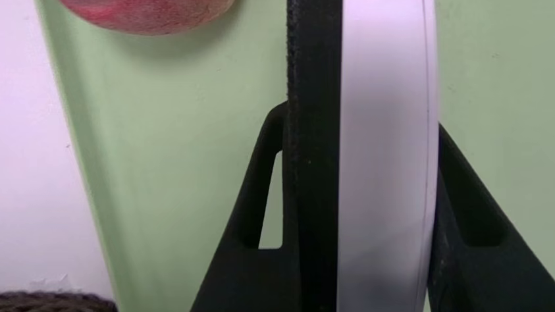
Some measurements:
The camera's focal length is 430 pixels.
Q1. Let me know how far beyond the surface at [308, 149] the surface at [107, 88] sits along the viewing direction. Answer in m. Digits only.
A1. 0.133

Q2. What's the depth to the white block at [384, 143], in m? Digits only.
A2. 0.080

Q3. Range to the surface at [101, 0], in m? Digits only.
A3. 0.133

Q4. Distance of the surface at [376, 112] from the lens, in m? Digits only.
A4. 0.079

